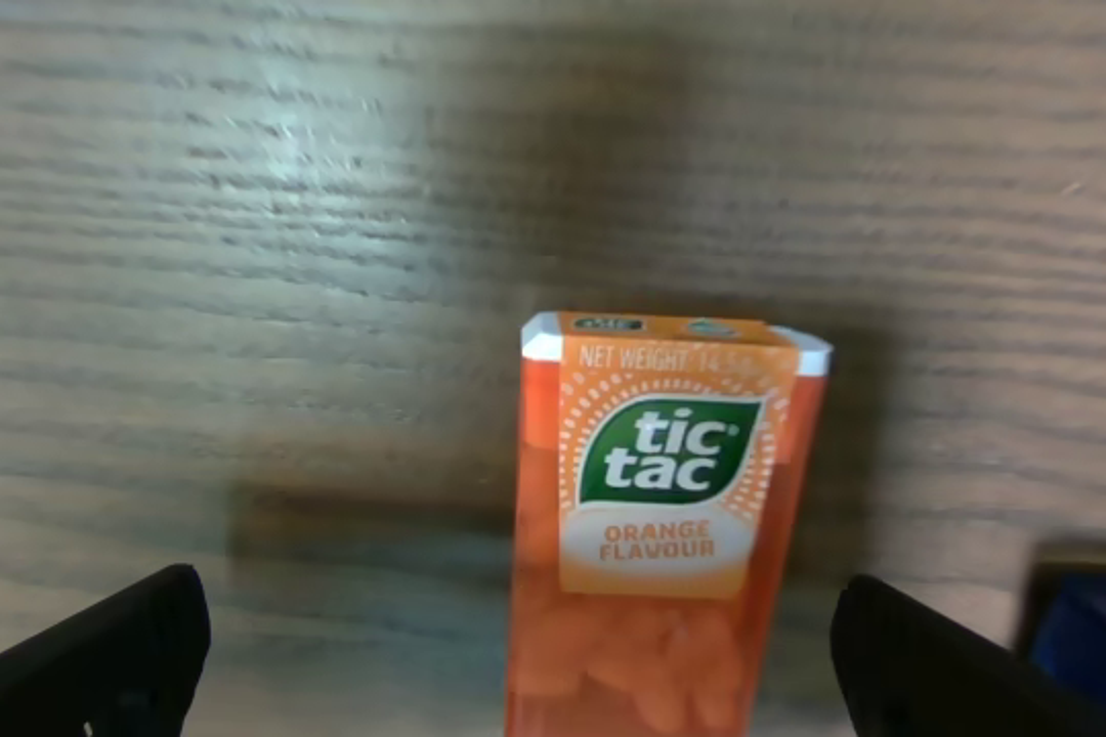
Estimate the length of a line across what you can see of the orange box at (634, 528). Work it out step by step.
Physical size ≈ 3.5 cm
Edge pixels: (516, 523), (788, 535)
Size in pixels = sqrt((788 - 516)^2 + (535 - 523)^2) = 272 px
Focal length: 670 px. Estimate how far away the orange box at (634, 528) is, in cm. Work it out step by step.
Distance = focal length * physical size / size in pixels = 670 * 3.5 / 272 = 8.6 cm
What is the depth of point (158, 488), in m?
0.104
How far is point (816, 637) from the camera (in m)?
0.112
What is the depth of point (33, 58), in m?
0.087
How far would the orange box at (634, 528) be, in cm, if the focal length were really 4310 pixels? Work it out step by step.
Distance = focal length * physical size / size in pixels = 4310 * 3.5 / 272 = 55.5 cm
